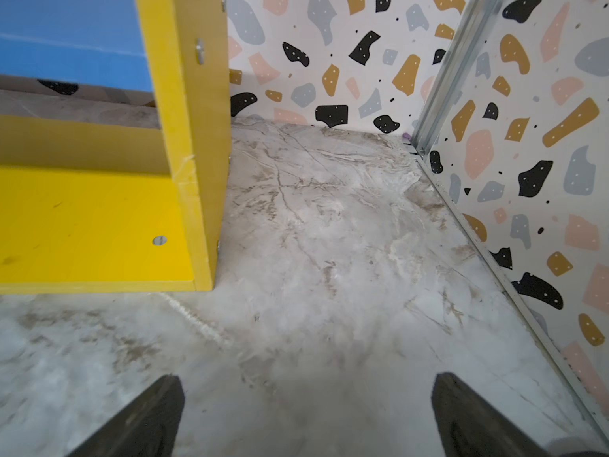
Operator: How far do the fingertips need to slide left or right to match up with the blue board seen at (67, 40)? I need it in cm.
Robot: 8.7 centimeters to the left
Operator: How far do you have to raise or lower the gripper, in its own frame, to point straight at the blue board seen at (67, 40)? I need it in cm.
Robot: 10.4 centimeters up
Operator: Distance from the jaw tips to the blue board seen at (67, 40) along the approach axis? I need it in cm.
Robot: about 5.0 centimeters
